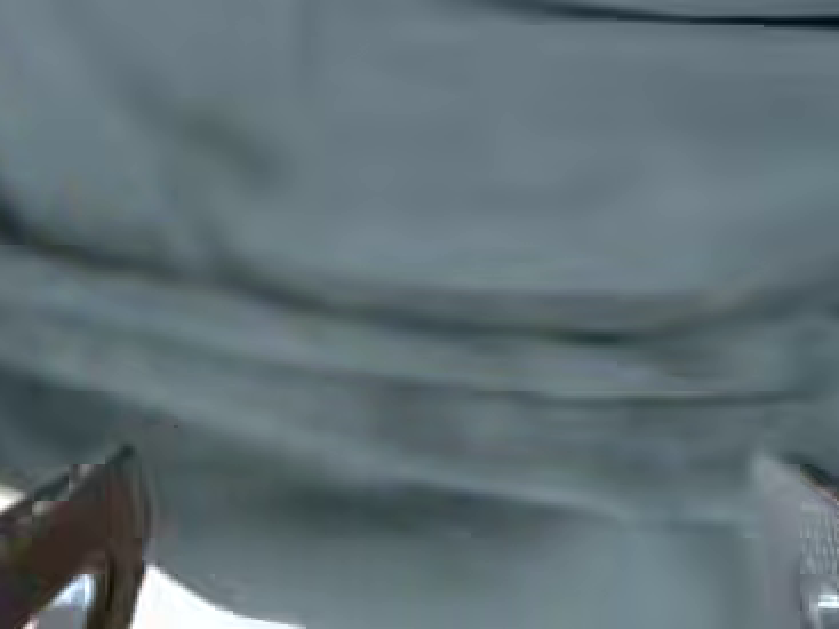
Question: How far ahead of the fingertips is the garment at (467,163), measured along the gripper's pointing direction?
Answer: 112 millimetres more.

